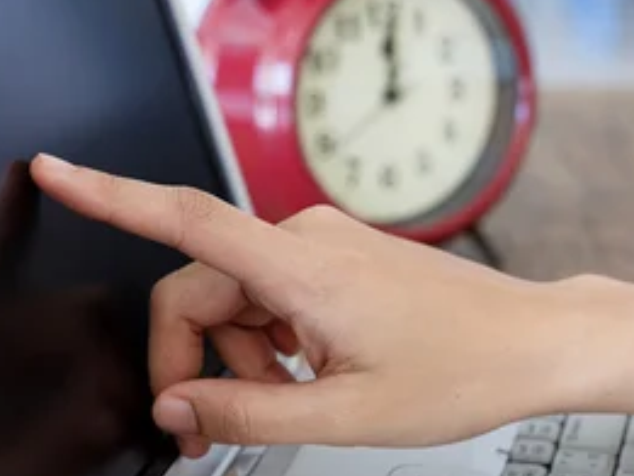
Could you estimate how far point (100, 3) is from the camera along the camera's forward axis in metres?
0.65

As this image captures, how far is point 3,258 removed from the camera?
0.55 meters

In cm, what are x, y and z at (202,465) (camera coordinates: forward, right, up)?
(65, -4, -9)

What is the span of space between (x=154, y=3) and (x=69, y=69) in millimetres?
91

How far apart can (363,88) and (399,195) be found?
2.4 inches

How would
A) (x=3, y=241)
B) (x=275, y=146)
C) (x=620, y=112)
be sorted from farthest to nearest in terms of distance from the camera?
1. (x=620, y=112)
2. (x=275, y=146)
3. (x=3, y=241)

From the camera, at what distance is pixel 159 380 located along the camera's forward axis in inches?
24.7

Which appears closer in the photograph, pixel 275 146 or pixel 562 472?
pixel 562 472

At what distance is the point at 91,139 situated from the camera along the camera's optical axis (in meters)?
0.62

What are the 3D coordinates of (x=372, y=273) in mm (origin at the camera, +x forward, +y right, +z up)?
(594, 20, -13)

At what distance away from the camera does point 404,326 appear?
59 centimetres

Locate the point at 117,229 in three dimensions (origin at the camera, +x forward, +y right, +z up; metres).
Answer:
(0.61, -0.07, 0.00)

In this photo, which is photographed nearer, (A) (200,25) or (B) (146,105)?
(B) (146,105)

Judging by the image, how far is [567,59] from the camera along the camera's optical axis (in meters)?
1.44

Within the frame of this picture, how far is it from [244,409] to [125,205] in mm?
83

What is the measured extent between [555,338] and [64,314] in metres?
0.18

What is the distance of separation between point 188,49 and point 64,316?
0.58 ft

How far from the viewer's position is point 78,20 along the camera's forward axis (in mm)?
635

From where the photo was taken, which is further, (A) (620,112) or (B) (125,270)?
(A) (620,112)

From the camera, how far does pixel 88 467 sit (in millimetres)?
571

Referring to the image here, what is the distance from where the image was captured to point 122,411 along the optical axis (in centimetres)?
61

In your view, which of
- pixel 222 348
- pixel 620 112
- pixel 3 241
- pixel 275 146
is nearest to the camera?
pixel 3 241

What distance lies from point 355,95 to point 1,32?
0.34 meters
